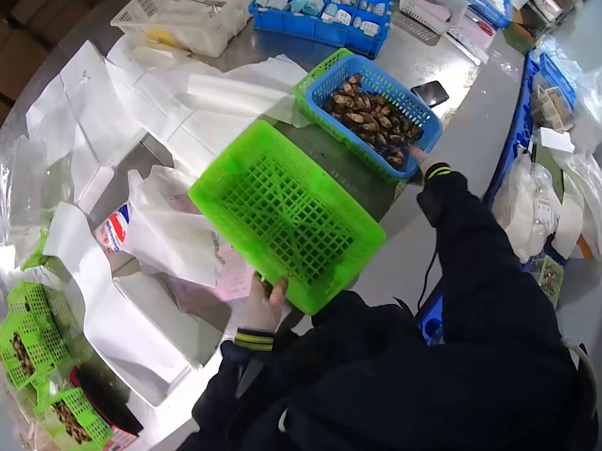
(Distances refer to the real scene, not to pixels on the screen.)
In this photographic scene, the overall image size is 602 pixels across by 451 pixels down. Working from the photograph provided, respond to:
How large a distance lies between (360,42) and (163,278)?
2.793 ft

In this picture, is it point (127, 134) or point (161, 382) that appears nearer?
point (161, 382)

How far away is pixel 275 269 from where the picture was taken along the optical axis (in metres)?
0.54

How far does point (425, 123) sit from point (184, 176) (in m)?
0.63

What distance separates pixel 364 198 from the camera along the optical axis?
2.087 feet

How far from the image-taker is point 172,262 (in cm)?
54.8

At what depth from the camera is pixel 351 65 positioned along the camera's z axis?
0.57 metres

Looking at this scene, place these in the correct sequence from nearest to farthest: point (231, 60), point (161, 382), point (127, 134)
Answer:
point (161, 382) < point (127, 134) < point (231, 60)

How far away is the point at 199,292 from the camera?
57.6 centimetres

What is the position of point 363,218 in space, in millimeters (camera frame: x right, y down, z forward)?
(124, -13, 505)

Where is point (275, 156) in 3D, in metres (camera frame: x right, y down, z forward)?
(-0.057, -0.160, 0.582)

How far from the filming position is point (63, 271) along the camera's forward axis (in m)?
0.56

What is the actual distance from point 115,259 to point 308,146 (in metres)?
0.59

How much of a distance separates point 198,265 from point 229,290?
0.10 metres

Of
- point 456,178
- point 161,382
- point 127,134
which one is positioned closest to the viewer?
point 456,178

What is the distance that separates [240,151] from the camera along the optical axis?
19.77 inches

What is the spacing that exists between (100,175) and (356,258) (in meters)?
0.74

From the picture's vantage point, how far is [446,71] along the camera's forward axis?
0.68 metres

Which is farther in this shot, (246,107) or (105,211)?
(105,211)

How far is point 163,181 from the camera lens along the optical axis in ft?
1.96

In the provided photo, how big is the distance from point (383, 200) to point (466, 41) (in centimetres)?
85.6

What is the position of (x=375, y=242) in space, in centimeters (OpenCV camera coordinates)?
(14.7, 3.3, 49.3)
